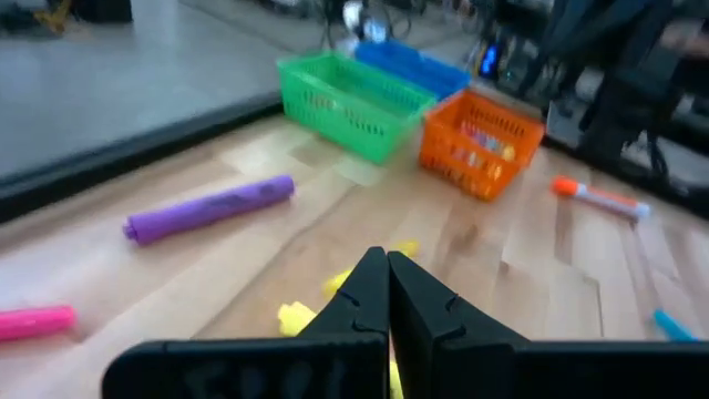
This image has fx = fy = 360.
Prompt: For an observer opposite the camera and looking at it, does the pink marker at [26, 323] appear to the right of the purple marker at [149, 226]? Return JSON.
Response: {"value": "yes"}

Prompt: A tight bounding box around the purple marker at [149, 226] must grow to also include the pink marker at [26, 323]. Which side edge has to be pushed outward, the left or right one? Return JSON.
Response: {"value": "left"}

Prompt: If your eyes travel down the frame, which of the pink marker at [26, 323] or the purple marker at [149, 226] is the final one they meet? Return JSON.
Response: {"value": "the pink marker"}

